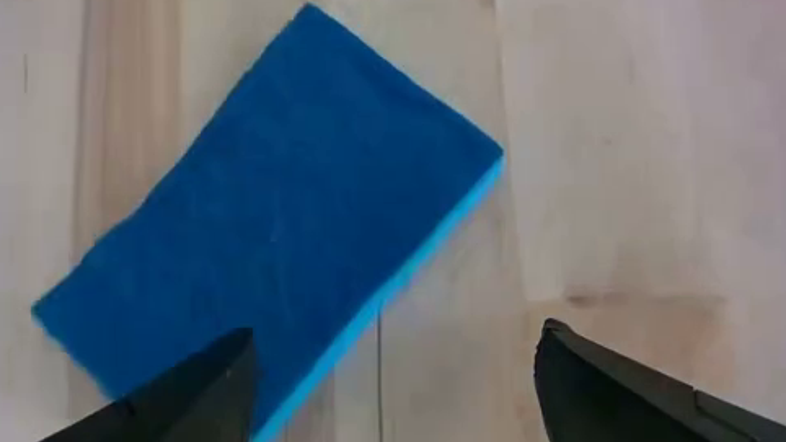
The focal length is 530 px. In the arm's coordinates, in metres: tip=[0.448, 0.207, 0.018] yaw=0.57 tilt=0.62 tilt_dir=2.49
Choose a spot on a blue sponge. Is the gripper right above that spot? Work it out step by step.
Blue sponge: pixel (333, 172)
Where the gripper would land: (419, 359)
Offset right in the picture ≈ -0.017 m
Offset up in the picture ≈ 0.042 m
Picture right, in the arm's axes = (cos(yaw), sin(yaw)) = (cos(0.57), sin(0.57)) = (0.842, 0.540)
Picture up, in the arm's axes = (-sin(yaw), cos(yaw)) = (-0.540, 0.842)
Move = offset right × picture right + offset up × picture up = -0.017 × (0.842, 0.540) + 0.042 × (-0.540, 0.842) = (-0.037, 0.026) m
New position = tip + move = (0.448, 0.207) + (-0.037, 0.026) = (0.411, 0.233) m
Length of the move = √((-0.037)² + 0.026²) = 0.045 m
Lined up (within 0.02 m)? 0.045 ≥ 0.02, so no
